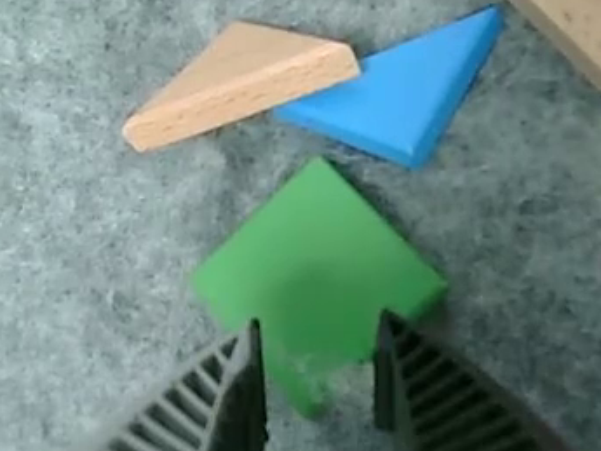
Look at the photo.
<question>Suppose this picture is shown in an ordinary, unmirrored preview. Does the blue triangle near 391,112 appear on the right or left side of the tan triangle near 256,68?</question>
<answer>Right</answer>
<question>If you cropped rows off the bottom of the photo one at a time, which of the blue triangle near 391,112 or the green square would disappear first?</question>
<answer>The green square</answer>
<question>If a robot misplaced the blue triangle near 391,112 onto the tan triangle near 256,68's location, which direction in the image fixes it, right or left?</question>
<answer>Right</answer>
